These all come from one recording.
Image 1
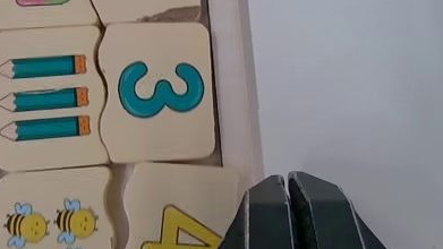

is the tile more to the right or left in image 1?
Left

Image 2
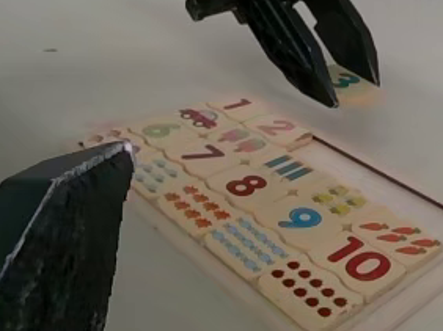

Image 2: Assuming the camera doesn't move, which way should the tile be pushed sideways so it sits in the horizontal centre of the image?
Left

